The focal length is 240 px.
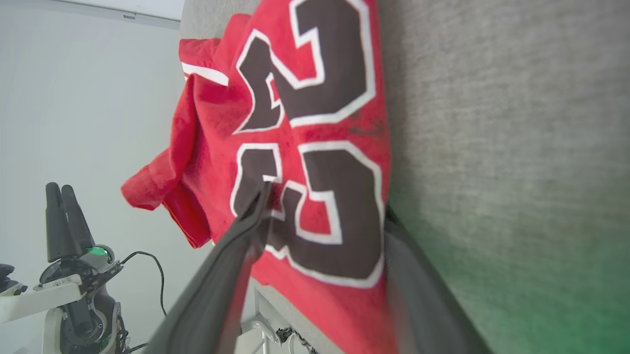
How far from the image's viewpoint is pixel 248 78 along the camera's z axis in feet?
0.40

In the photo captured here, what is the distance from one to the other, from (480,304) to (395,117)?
0.07 m

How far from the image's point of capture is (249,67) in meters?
0.12

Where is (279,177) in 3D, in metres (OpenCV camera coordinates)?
(-0.015, 0.000, 0.105)

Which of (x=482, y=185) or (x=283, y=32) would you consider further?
(x=283, y=32)

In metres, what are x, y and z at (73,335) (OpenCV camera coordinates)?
(-0.256, 0.169, 0.238)

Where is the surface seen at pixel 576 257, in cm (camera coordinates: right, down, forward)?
(6.0, 1.9, 5.3)

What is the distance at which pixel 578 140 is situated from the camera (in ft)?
0.16

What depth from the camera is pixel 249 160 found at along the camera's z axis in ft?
0.39

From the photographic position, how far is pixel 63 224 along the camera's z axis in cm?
25.4

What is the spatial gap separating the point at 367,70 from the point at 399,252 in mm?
57

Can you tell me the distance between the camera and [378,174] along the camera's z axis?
78mm

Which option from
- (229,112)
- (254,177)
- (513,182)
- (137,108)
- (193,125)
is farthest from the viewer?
(137,108)

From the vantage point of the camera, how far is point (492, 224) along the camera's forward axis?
65 millimetres

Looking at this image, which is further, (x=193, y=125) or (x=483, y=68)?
(x=193, y=125)

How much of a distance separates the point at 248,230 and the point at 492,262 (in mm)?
74

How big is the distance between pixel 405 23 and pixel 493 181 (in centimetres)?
5.4

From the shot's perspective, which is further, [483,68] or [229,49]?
[229,49]

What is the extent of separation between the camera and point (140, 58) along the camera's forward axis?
81.1 centimetres

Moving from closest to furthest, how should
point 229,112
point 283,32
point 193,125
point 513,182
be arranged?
point 513,182 < point 283,32 < point 229,112 < point 193,125

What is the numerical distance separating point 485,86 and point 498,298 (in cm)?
5.9

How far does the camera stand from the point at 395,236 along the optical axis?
77mm

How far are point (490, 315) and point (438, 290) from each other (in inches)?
1.00
